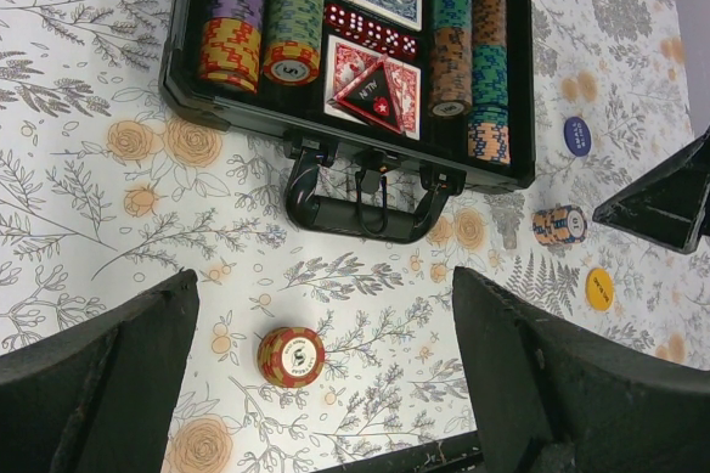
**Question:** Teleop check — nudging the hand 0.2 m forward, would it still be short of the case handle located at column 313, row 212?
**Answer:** nope

